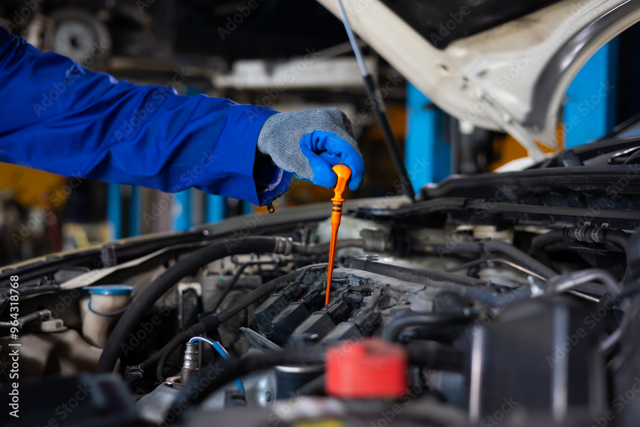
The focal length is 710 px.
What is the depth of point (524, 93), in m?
1.075
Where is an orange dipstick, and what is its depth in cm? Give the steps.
Position in the image: (336, 218)
Opposite edges: (326, 304), (342, 164)
Span in pixels = √((342 − 326)² + (304 − 164)²) = 141 px
Real span ≈ 16.6 cm
Depth = focal length × real span / span in pixels = 710 × 16.6 / 141 = 83.6 cm
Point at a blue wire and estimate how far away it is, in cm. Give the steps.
Position in the image: (221, 352)
Opposite edges: (202, 337), (244, 390)
Span in pixels = √((244 − 202)² + (390 − 337)²) = 68 px
Real span ≈ 7.2 cm
Depth = focal length × real span / span in pixels = 710 × 7.2 / 68 = 75.2 cm
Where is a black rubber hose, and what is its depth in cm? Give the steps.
Position in the image: (169, 282)
Opposite edges: (95, 368), (281, 237)
Span in pixels = √((281 − 95)² + (368 − 237)²) = 228 px
Real span ≈ 28.8 cm
Depth = focal length × real span / span in pixels = 710 × 28.8 / 228 = 89.7 cm
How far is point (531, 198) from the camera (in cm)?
92.7
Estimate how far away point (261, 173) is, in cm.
98.4
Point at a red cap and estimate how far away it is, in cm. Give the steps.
Position in the image: (366, 370)
Opposite edges: (326, 370), (406, 369)
Span in pixels = √((406 − 326)² + (370 − 369)²) = 80 px
Real span ≈ 6.0 cm
Depth = focal length × real span / span in pixels = 710 × 6.0 / 80 = 53.2 cm
